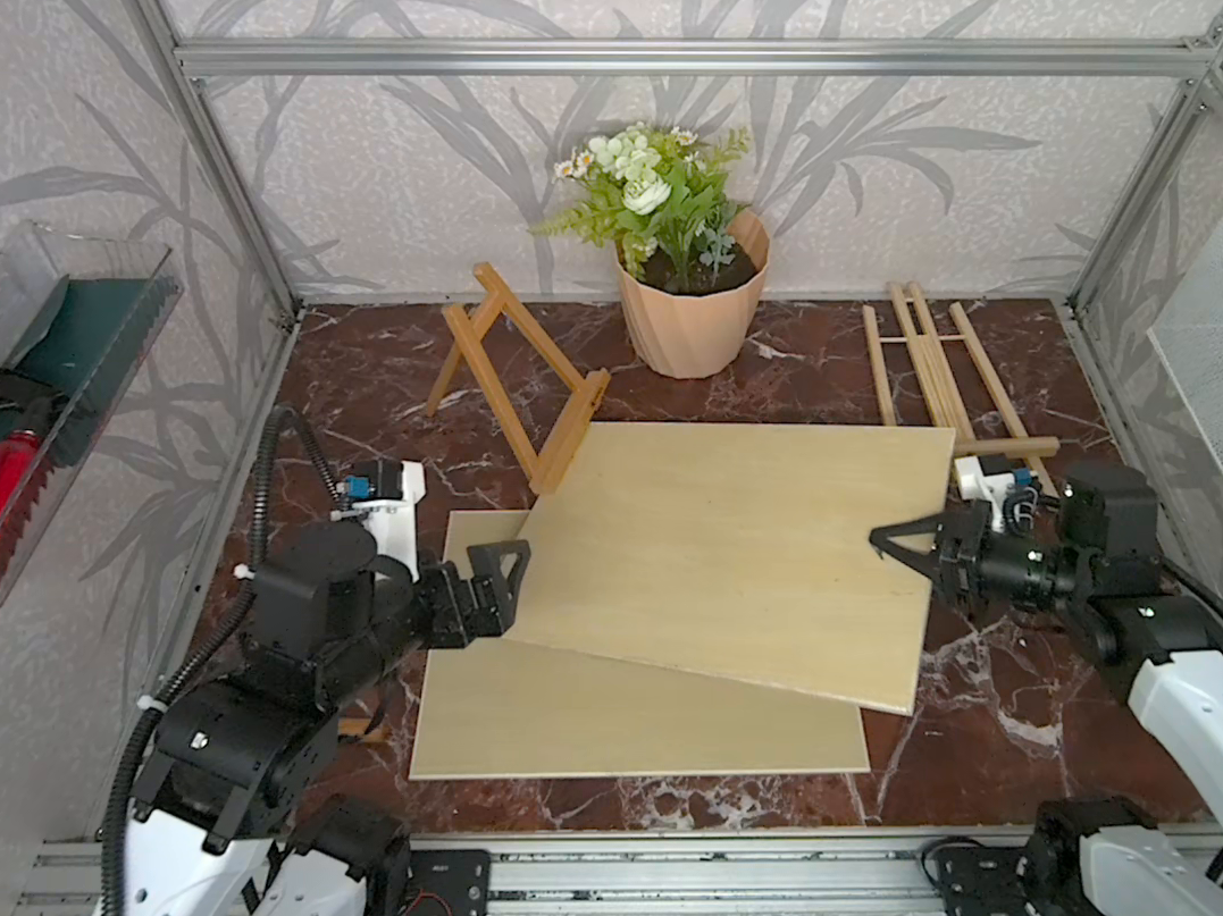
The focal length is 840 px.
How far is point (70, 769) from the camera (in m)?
0.823
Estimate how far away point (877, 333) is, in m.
1.184
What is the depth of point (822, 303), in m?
1.227
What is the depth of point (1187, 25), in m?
0.952
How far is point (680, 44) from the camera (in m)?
0.971
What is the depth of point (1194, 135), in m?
1.016
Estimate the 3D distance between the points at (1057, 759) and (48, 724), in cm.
97.9
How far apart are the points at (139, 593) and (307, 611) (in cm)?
59.5
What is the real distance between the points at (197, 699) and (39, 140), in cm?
59.7
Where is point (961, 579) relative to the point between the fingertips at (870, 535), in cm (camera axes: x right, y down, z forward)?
5.5, 2.2, -7.4
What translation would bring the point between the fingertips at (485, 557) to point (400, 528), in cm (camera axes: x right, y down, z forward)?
-4.5, -4.2, -9.1
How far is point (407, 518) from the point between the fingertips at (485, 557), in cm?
11.0
